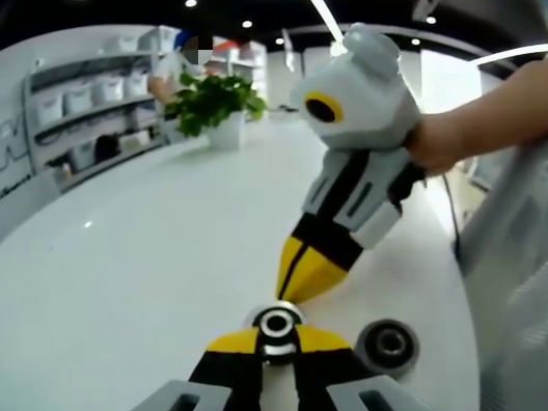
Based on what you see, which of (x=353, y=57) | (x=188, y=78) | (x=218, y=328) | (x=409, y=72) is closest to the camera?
(x=353, y=57)

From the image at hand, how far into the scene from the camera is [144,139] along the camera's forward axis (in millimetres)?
2145

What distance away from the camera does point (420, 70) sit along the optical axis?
337.0 centimetres

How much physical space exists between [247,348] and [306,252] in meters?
0.076

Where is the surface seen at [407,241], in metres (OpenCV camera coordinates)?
(0.149, 0.037, 0.211)

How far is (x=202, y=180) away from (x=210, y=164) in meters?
0.136

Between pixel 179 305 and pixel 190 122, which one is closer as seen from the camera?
pixel 179 305

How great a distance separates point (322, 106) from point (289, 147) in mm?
563

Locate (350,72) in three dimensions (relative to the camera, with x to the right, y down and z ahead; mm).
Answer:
(44, -80, 107)

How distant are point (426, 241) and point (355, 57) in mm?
206

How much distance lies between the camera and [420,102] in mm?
3670

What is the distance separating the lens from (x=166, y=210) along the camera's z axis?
0.333 metres

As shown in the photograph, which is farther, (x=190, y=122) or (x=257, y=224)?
(x=190, y=122)

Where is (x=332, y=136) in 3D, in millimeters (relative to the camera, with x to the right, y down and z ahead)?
(43, -52, 155)

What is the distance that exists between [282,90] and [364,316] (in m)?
5.135

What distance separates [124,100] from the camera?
1.572m

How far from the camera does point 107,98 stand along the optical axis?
1415mm

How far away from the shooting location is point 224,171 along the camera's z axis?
490 mm

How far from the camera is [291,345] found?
4.14 inches

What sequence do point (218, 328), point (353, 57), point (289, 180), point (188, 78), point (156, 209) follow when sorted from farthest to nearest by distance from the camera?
point (188, 78)
point (289, 180)
point (156, 209)
point (218, 328)
point (353, 57)

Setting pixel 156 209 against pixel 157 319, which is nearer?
pixel 157 319

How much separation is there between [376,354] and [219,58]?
11.845 ft

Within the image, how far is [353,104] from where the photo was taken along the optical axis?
11.7 centimetres
